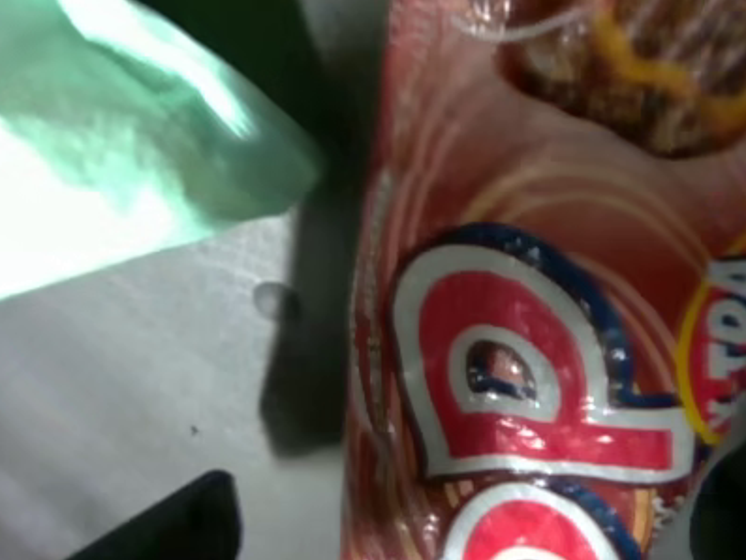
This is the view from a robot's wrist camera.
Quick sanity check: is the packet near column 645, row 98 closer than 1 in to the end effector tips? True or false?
False
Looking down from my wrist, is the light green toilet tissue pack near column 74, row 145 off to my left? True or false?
True
